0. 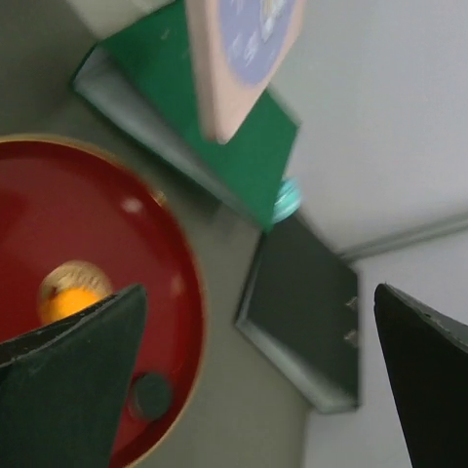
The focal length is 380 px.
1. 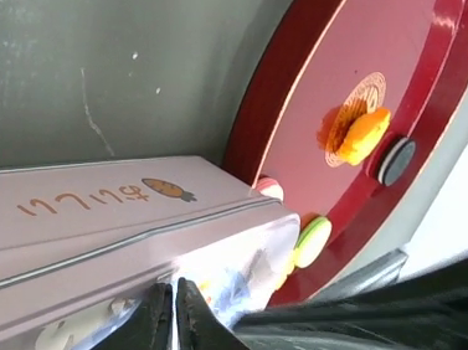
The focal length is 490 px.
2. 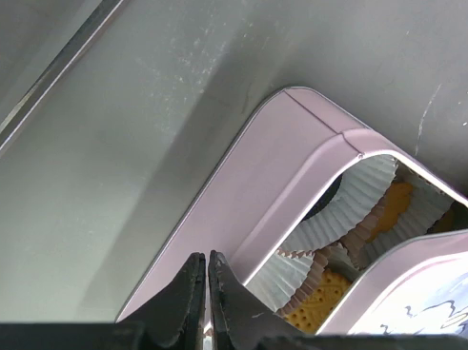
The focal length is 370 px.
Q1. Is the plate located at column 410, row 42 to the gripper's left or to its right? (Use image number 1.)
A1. Confirmed: right.

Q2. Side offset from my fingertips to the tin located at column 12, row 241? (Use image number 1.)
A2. Best guess: 4.3 centimeters left.

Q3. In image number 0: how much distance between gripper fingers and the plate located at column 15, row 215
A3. Close to 27.7 centimeters.

